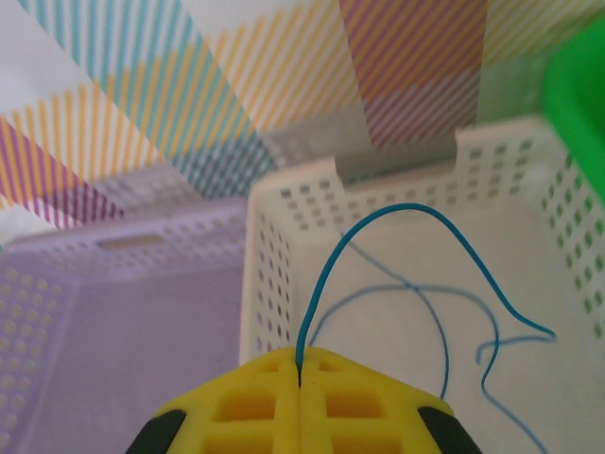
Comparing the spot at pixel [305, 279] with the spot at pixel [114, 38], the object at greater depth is the spot at pixel [305, 279].
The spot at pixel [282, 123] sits 301 millimeters from the camera.
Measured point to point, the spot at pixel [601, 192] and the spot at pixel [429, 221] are 122 millimeters apart.
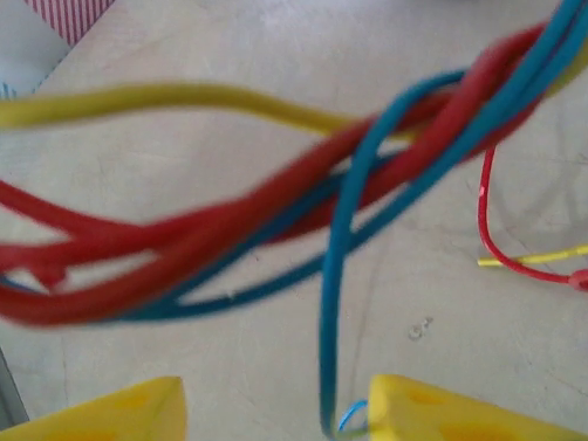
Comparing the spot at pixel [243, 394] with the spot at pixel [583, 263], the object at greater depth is the spot at pixel [243, 394].
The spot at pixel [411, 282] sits 190 millimeters from the camera.
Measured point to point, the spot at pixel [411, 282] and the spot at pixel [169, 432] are 131 millimeters apart.
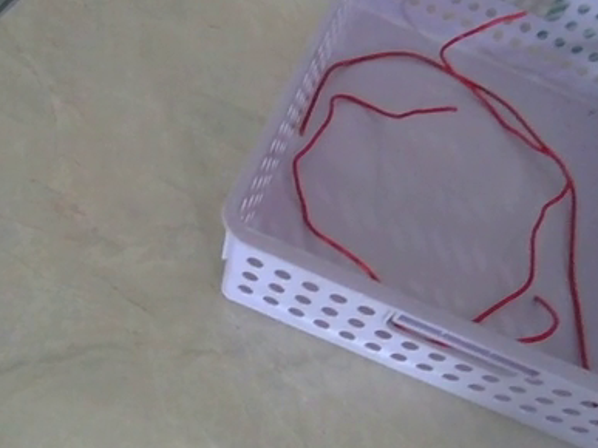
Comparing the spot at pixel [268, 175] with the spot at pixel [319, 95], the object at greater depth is the spot at pixel [319, 95].
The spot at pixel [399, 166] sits 432 millimeters from the camera.
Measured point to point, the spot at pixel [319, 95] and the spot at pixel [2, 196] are 230 millimeters apart.
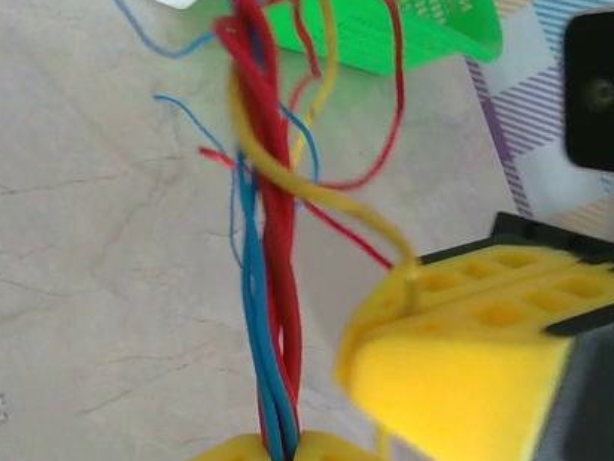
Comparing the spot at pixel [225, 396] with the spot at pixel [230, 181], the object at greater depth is the spot at pixel [230, 181].
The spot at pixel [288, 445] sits 82 millimeters from the camera.
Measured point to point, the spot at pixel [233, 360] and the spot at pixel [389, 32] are 251 millimeters apart.
